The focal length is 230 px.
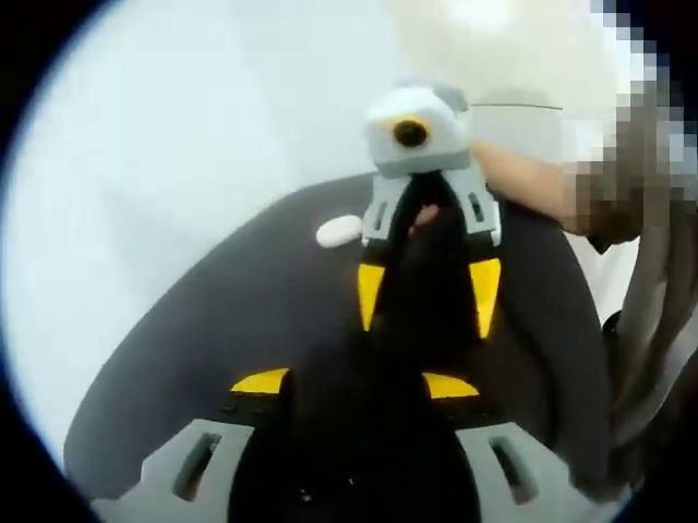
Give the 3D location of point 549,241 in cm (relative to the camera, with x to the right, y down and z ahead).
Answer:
(20.2, -2.9, 17.7)

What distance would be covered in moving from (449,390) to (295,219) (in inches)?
17.19

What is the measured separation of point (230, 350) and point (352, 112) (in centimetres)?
63.2

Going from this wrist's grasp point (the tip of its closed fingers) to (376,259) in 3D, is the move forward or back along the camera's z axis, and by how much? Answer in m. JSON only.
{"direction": "forward", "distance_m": 0.041}

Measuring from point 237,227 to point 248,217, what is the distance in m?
0.05

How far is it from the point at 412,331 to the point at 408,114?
14.9 cm

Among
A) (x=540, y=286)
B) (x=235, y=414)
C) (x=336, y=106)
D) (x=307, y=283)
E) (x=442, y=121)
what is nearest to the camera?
(x=235, y=414)

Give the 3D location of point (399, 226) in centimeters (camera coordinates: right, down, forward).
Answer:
(3.4, -3.3, 17.4)

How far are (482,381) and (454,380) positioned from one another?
0.107 ft

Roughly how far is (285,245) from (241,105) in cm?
54.3

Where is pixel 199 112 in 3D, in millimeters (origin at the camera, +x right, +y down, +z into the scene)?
(-423, -422, 403)

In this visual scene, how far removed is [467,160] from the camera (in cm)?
14.6

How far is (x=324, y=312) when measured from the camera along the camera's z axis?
0.20 metres

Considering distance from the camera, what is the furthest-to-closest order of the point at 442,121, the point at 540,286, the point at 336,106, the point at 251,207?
the point at 251,207 > the point at 336,106 > the point at 540,286 > the point at 442,121

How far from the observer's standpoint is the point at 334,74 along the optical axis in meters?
0.47

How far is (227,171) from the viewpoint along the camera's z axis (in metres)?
0.53

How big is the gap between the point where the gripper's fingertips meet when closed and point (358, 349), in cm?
3.3

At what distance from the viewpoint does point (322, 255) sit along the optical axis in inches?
11.37

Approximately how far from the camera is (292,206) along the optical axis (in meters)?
0.57

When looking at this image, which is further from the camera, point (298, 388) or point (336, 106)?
point (336, 106)

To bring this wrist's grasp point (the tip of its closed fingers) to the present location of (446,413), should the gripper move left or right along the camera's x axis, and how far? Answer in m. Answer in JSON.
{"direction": "right", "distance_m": 0.036}

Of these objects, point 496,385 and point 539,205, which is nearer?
point 496,385

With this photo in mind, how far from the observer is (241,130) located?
0.54m

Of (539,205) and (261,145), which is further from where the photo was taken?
(261,145)

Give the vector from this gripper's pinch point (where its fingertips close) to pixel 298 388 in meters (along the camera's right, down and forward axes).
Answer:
(-0.037, 0.031, 0.016)

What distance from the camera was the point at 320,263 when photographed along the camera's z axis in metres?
0.27

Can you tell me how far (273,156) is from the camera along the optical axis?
65.6 centimetres
